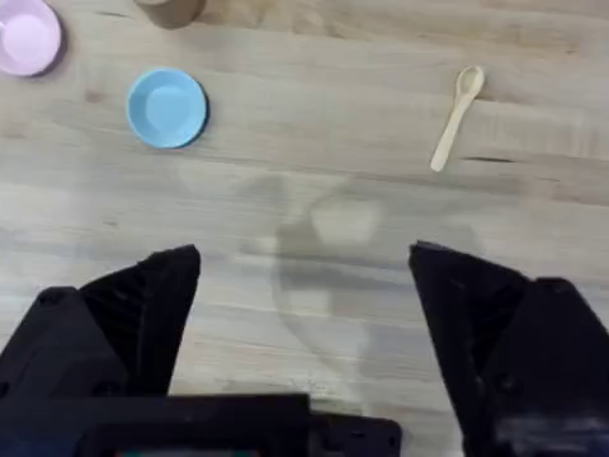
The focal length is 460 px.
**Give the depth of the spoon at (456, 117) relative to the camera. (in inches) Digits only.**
18.1

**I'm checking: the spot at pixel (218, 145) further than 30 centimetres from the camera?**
Yep.

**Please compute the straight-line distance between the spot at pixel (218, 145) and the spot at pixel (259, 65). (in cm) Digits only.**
9.0

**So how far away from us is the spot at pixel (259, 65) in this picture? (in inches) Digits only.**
18.2

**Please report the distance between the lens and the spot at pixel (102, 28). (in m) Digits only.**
0.463

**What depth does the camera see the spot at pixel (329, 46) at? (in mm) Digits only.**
461

